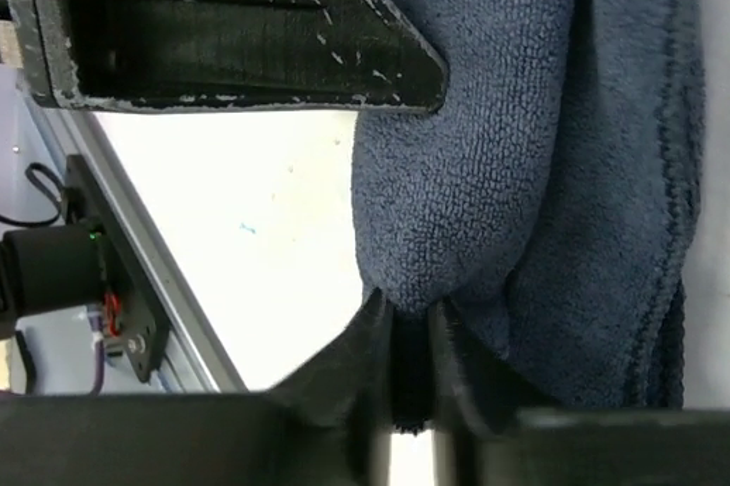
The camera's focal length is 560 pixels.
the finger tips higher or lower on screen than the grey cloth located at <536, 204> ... Lower.
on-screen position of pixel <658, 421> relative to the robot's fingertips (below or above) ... Below.
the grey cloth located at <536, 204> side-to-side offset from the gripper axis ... Right: 31 mm.
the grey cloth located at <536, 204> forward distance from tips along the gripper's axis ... 12 mm.
